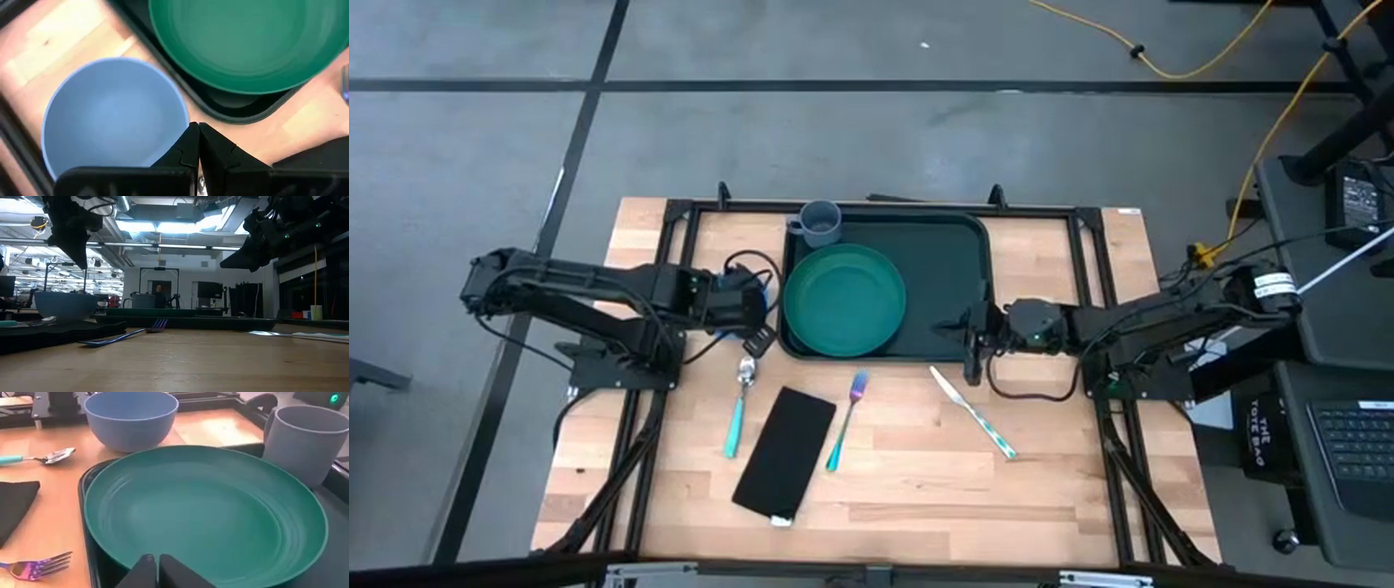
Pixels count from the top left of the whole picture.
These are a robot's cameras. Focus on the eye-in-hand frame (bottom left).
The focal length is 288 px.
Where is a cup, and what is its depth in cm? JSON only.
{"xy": [305, 440], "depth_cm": 32.9}
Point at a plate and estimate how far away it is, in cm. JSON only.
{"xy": [205, 516], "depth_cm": 34.3}
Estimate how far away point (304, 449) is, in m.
0.336
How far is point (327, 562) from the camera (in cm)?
28.9
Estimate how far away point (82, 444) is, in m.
0.498
